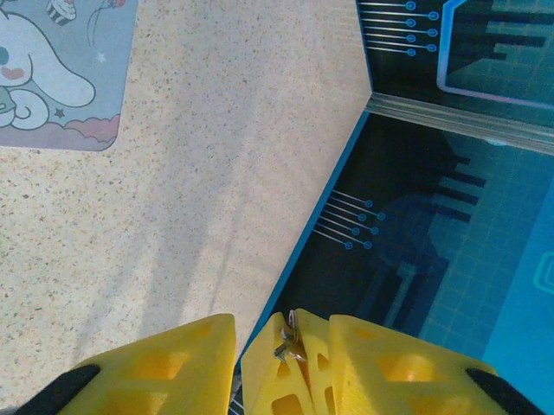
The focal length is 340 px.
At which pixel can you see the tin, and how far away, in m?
(52, 69), 0.182 m

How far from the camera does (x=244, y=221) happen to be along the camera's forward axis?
1.776ft

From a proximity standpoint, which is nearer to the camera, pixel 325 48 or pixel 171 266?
pixel 171 266

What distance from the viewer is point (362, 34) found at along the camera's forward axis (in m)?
0.672

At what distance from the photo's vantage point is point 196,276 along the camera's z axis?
48.6 centimetres

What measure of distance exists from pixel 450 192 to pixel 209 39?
61.6 cm

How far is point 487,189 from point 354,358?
0.786 meters

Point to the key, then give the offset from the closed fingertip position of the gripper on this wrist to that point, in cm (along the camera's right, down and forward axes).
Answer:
(291, 339), offset (0.4, 1.3, 2.7)

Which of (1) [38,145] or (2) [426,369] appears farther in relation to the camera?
(1) [38,145]

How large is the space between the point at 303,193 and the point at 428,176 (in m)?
0.307

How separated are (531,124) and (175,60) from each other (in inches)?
28.67

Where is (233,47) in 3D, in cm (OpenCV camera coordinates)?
(-5.1, -18.6, 38.9)

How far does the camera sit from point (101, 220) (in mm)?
326

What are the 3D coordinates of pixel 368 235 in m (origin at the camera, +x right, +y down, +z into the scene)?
(0.210, 0.066, 0.774)

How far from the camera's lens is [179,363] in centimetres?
7.2

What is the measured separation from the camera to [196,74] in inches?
14.14

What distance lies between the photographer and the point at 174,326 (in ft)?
1.584

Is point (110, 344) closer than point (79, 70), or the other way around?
point (79, 70)

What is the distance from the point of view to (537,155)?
0.703 meters
